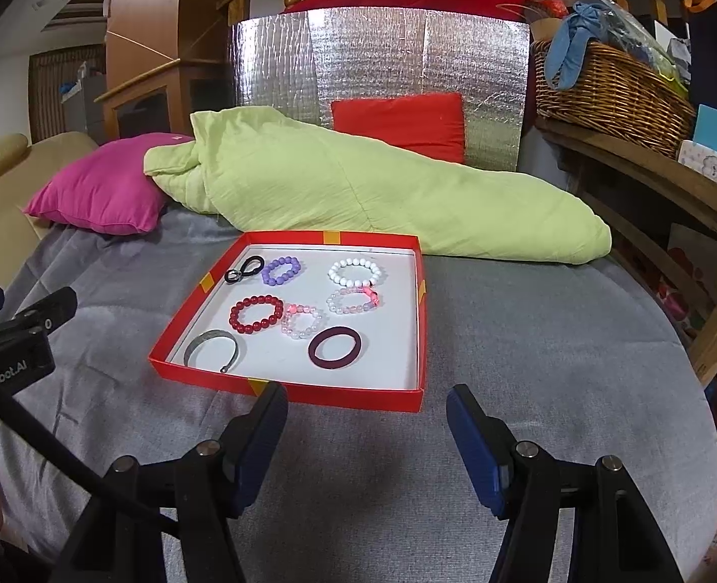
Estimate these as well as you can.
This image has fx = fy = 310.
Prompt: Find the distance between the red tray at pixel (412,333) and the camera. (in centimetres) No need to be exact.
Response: 31

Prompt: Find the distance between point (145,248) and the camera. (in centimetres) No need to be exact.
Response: 53

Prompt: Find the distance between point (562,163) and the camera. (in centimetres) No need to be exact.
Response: 85

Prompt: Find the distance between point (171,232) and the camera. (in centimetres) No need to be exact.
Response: 55

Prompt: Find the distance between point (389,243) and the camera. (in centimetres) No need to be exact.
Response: 44

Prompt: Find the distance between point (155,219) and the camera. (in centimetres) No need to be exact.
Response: 51

